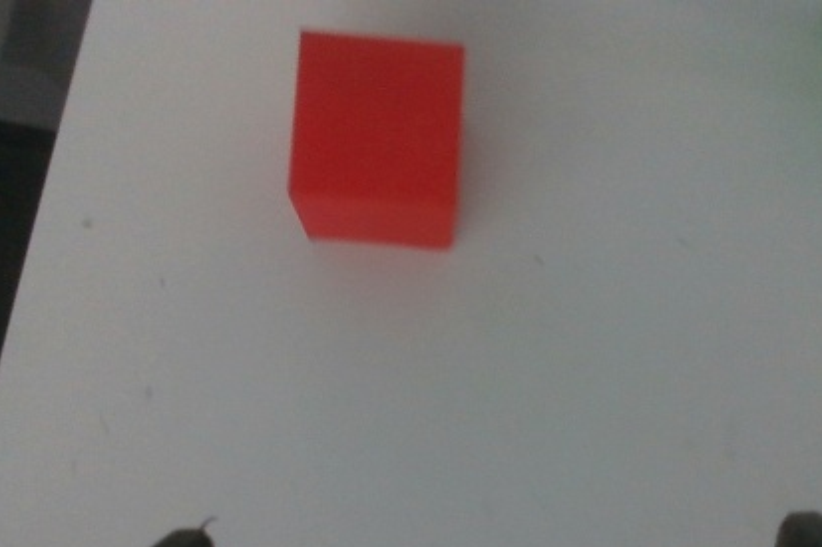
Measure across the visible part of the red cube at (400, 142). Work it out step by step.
Actual size ~ 5.0 cm
Edge pixels: (293, 133), (460, 147)
Apparent size = sqrt((460 - 293)**2 + (147 - 133)**2) = 168 px
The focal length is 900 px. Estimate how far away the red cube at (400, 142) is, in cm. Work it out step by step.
Depth = focal length * actual size / apparent size = 900 * 5.0 / 168 = 26.8 cm
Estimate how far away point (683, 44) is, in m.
0.341
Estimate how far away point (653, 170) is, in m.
0.332
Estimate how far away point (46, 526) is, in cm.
30.2
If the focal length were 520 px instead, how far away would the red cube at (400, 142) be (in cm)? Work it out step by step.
Depth = focal length * actual size / apparent size = 520 * 5.0 / 168 = 15.5 cm
